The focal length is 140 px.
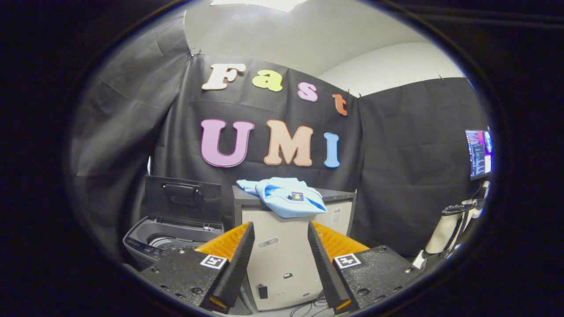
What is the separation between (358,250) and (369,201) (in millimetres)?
1251

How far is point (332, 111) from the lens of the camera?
3.480 ft

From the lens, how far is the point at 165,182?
1.344 feet

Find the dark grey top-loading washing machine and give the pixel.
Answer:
[169, 240]

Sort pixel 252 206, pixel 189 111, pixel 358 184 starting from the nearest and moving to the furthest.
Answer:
pixel 252 206 → pixel 189 111 → pixel 358 184

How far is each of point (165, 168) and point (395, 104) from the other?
5.929ft

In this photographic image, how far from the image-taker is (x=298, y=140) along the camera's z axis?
0.892 metres

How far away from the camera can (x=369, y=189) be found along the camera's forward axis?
1.096 m

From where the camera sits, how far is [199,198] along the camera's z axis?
1.566ft

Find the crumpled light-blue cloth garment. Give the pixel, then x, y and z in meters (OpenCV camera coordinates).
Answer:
(286,196), at (0.001, 0.086, 0.332)

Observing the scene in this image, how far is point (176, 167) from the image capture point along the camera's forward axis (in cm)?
62.5

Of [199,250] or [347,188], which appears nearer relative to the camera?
[199,250]

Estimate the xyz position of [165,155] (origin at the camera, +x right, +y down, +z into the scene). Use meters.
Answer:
(-0.653, -0.054, 0.579)

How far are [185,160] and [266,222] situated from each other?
0.630 meters

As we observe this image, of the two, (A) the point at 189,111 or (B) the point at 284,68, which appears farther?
(B) the point at 284,68

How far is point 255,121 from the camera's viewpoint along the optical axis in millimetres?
801

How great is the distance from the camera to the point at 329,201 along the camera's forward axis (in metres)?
0.410

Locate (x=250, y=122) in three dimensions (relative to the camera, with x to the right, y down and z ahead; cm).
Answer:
(-20.9, -28.1, 78.9)

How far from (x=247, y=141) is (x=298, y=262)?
2.316ft
